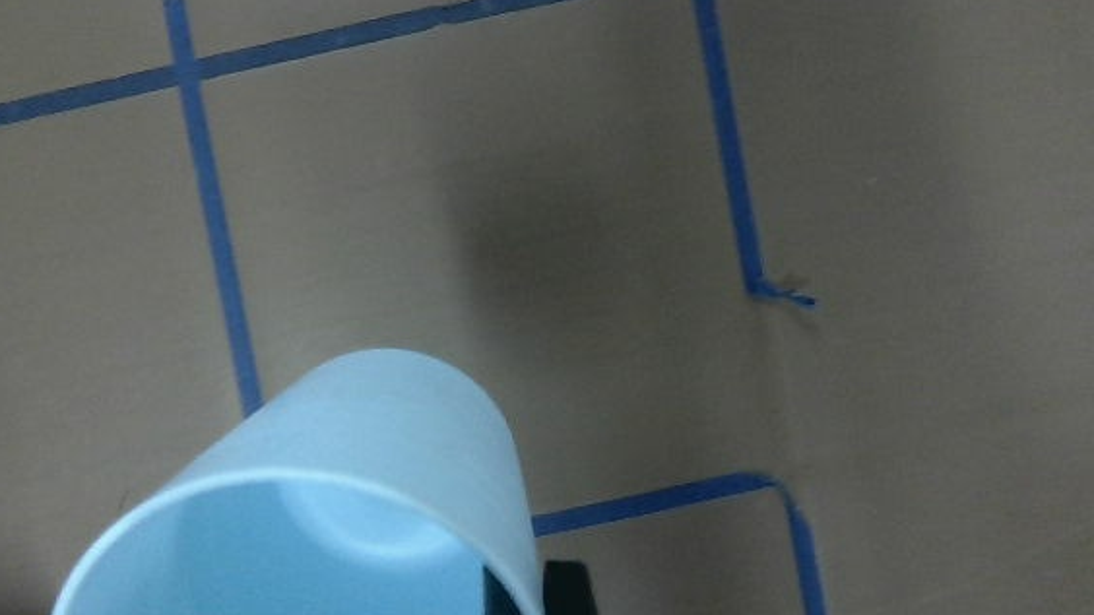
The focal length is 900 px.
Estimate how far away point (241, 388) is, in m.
0.420
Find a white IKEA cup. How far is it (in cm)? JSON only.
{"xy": [315, 551], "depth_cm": 19.9}
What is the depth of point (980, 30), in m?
0.413
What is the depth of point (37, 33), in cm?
41.7
